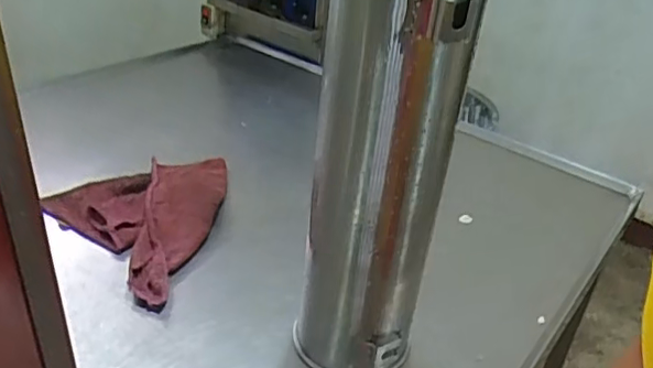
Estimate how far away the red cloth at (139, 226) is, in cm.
92.4
